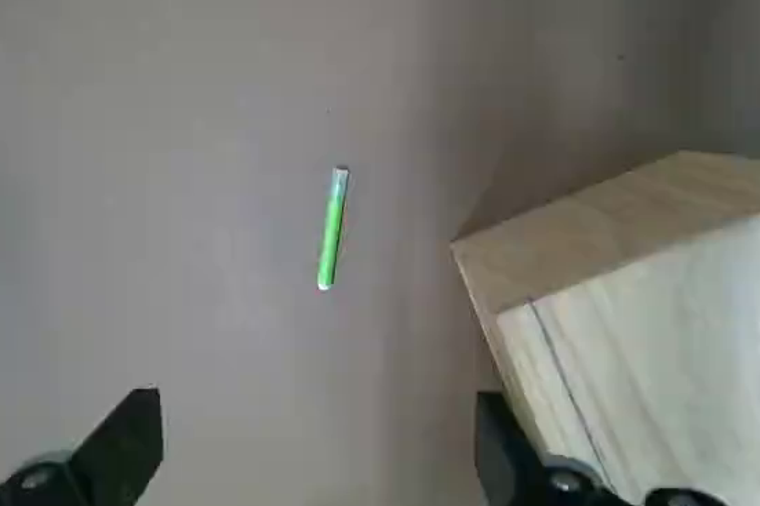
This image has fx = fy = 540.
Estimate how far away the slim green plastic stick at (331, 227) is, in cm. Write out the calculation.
Actual span ≈ 13.5 cm
Opposite edges: (323, 290), (340, 169)
Apparent span = √((340 - 323)² + (290 - 169)²) = 122 px
Distance = focal length × actual span / apparent span = 540 × 13.5 / 122 = 59.8 cm
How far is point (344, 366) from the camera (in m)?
0.611
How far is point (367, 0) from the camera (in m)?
0.531
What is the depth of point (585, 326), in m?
0.361
